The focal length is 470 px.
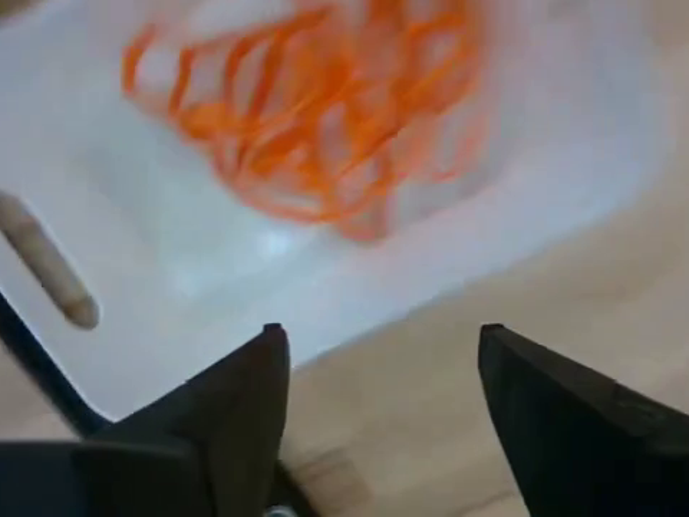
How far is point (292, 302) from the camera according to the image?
22.7 cm

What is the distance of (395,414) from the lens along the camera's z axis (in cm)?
24.2

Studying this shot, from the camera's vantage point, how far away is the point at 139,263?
8.87 inches

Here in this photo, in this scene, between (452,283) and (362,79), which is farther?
(452,283)

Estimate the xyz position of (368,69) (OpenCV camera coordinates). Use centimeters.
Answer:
(1.0, -7.9, 19.5)

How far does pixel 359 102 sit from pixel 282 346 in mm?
135

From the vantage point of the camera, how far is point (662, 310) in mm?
219

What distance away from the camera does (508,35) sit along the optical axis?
0.189 meters

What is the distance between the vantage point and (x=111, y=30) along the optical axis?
19.5 centimetres

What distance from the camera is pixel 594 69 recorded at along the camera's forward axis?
0.627ft

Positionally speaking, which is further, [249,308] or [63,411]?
[63,411]

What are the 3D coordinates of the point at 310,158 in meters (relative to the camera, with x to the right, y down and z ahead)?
(-0.015, -0.044, 0.206)

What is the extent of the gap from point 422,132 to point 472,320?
9.2 cm

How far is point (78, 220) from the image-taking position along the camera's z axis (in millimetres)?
221

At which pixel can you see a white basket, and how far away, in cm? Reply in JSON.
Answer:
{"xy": [96, 171], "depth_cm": 21.3}

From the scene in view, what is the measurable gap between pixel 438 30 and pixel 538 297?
128 mm

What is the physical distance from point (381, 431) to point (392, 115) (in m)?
0.160

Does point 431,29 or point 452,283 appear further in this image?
point 452,283
